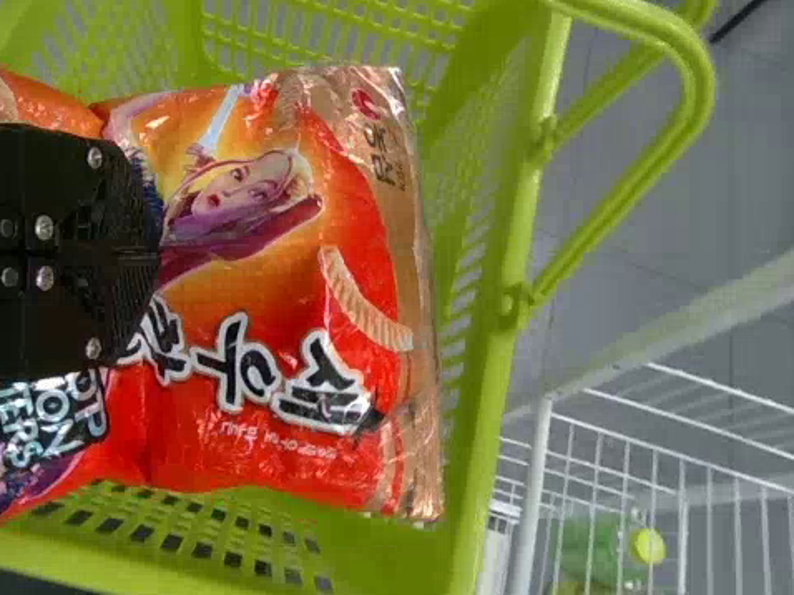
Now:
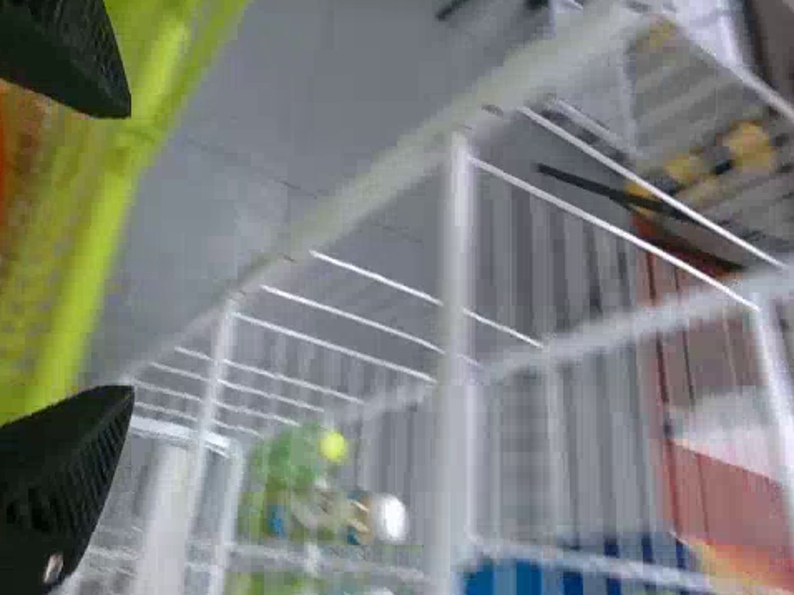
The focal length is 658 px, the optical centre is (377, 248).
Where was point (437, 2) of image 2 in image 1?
[711, 25]
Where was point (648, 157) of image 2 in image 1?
out of view
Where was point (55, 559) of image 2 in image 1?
on the gripper
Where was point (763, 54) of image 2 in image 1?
out of view
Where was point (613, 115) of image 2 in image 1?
out of view
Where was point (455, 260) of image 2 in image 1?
out of view
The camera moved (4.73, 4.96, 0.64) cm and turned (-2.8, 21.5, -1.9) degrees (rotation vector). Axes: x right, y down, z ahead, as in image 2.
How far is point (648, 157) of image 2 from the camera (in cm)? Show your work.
Match in image 1: out of view, so can't triangulate
Estimated depth ≈ 209.4 cm
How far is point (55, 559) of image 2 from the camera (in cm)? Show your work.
Match in image 1: it moves with the camera, so can't triangulate
Estimated depth ≈ 11.6 cm
